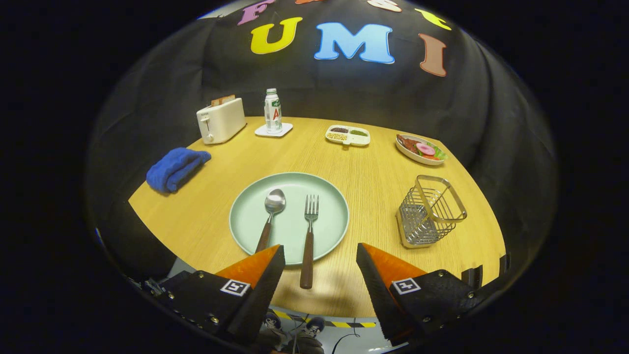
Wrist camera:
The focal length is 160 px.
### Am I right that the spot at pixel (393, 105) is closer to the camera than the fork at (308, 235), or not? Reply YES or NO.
NO

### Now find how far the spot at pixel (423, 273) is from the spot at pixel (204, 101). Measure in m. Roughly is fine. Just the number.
1.39

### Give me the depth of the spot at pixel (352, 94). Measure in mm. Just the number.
618

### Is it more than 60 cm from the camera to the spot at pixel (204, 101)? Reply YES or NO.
YES

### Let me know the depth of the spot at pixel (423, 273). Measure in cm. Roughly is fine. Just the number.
8

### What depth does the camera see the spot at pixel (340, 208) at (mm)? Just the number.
280

